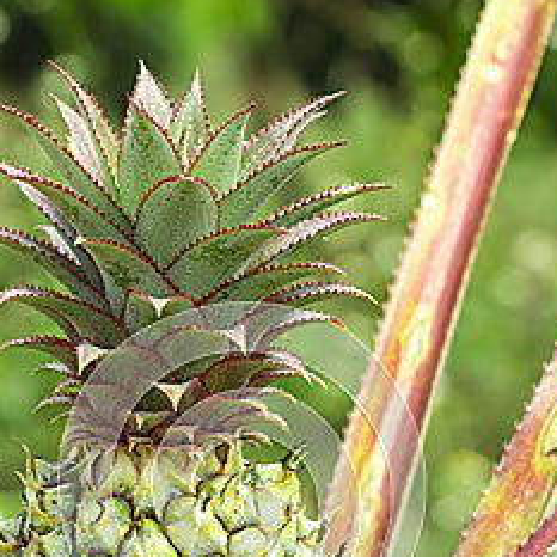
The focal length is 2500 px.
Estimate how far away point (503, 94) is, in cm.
96.9
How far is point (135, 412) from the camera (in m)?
0.77
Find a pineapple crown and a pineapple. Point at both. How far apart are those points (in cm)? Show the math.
Pineapple crown: pixel (173, 256), depth ≈ 77.6 cm
Pineapple: pixel (166, 512), depth ≈ 77.2 cm
Gap in the image plane ≈ 7.9 cm
Depth gap = 77.6 - 77.2 = 0.4 cm
Total distance = √(gap in the image plane² + depth gap²) = √(7.9² + 0.4²) = 7.9 cm
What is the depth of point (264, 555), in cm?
77.2
